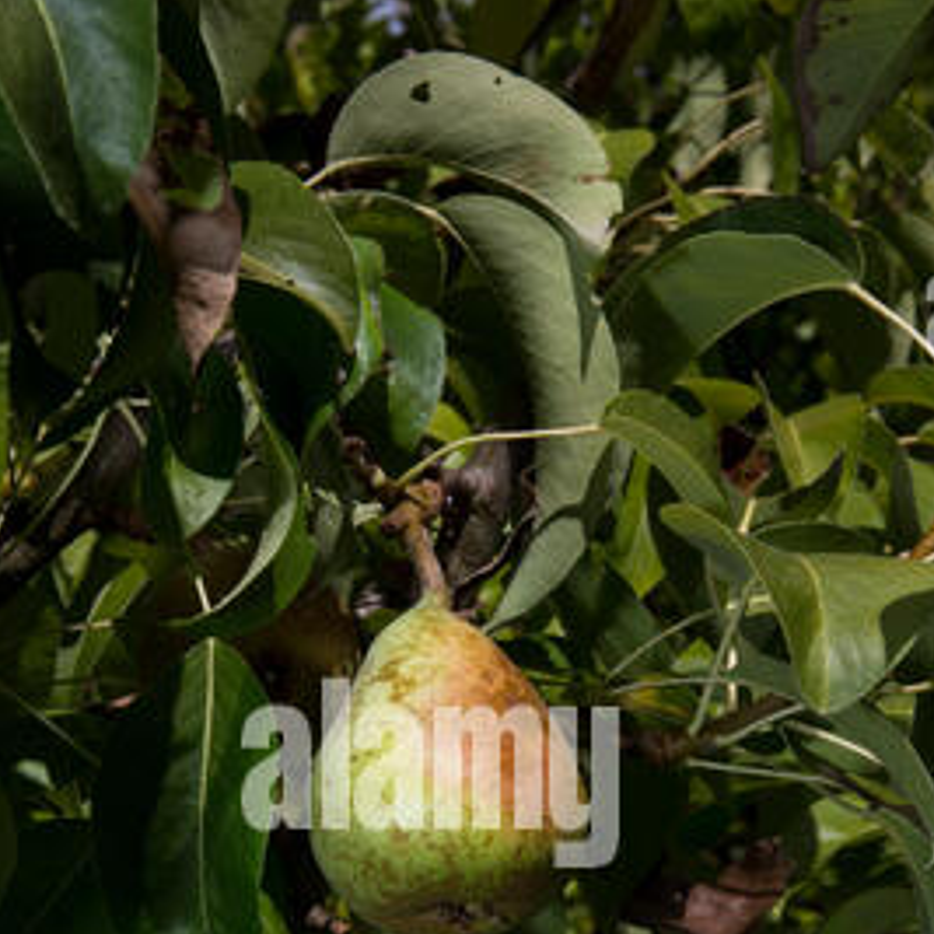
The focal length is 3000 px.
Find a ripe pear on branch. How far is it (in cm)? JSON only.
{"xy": [442, 778], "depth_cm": 61.1}
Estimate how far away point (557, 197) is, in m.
0.650
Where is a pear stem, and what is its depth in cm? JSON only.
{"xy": [421, 536], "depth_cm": 65.6}
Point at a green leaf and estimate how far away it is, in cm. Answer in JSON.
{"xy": [550, 376], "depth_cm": 65.3}
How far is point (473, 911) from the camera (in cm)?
62.8
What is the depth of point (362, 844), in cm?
61.3
